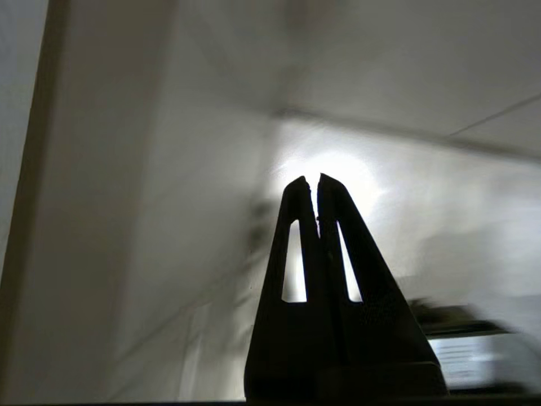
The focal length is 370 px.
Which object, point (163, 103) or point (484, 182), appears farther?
point (484, 182)

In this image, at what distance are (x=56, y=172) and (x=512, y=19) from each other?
0.392 m

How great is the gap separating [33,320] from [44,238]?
4.8cm

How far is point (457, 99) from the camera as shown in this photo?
0.553 m

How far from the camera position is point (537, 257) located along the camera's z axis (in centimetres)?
88.2

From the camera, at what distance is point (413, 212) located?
3.053ft

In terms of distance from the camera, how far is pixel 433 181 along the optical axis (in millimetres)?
918

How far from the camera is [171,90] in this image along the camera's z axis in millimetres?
308

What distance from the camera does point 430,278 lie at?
0.934 m

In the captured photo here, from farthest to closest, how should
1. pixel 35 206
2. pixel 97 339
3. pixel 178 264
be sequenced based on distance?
pixel 178 264 > pixel 97 339 > pixel 35 206

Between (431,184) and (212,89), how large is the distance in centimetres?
71.2

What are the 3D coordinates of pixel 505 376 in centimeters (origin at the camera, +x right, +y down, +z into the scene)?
(42.5, 31.4, 63.2)

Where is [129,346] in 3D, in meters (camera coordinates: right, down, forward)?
(-0.125, 0.127, 0.326)

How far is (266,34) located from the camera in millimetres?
444

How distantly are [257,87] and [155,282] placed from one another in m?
0.335

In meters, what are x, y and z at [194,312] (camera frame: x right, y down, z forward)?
(-0.103, 0.149, 0.497)

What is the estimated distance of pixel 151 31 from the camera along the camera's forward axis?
0.261 m

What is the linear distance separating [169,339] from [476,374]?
1.832 ft

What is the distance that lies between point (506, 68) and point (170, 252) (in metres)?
0.439

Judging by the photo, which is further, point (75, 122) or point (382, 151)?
point (382, 151)

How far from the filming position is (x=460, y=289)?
922mm

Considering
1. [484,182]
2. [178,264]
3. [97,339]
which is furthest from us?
[484,182]
